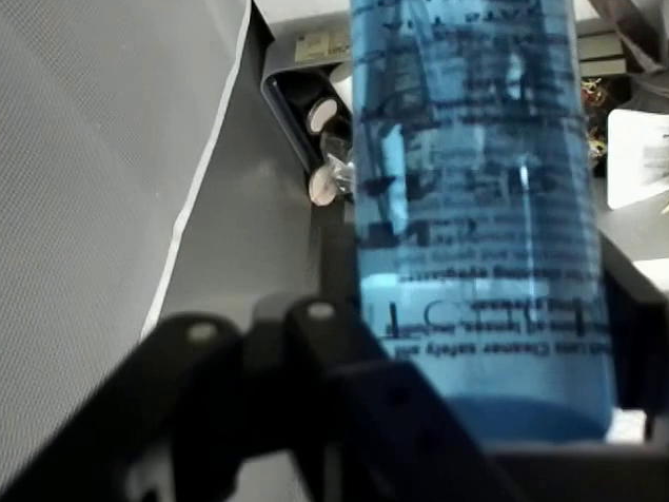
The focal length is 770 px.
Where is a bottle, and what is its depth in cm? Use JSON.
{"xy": [476, 219], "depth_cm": 13.7}
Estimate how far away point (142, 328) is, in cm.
45.6
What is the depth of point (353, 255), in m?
0.14
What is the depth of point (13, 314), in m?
0.36
